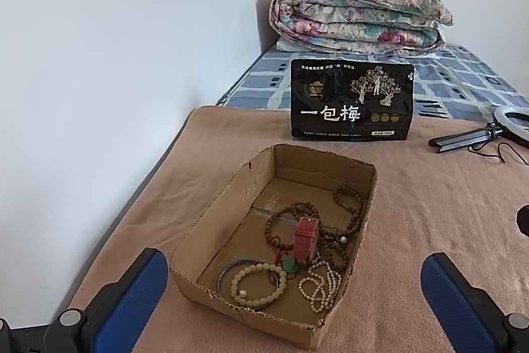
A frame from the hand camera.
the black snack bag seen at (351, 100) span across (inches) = 5.9
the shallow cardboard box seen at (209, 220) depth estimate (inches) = 14.0
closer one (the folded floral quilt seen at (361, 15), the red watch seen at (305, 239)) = red watch
